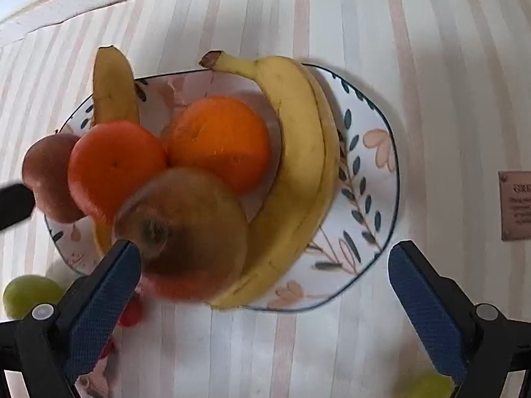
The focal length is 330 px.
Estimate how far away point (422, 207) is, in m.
0.194
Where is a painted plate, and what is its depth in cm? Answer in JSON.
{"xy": [354, 234], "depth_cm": 18.5}
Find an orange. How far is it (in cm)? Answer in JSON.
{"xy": [217, 135], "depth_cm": 17.7}
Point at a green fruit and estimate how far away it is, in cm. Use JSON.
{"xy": [24, 293], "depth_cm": 19.1}
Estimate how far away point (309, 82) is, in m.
0.186
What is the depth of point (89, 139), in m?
0.168
